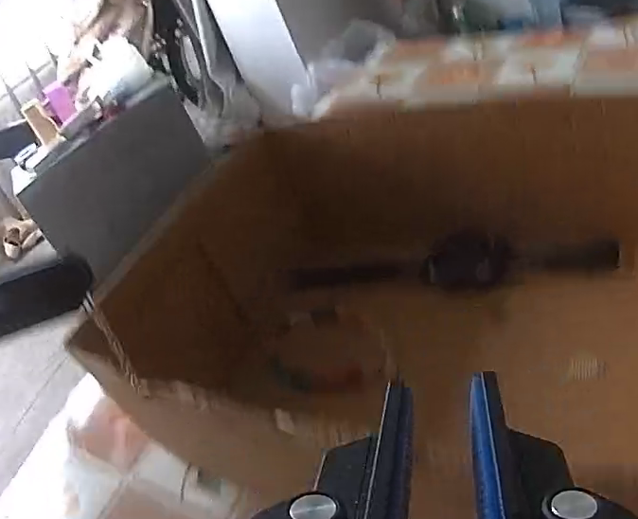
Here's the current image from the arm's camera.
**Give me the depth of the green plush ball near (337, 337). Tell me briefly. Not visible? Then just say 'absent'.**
absent

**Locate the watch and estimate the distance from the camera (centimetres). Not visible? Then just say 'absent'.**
(471, 260), 36 cm

